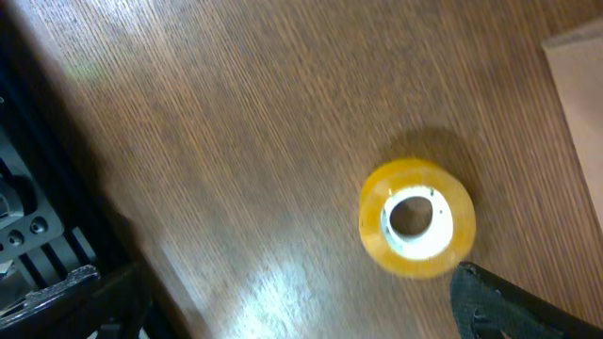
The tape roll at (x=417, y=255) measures five centimetres across.
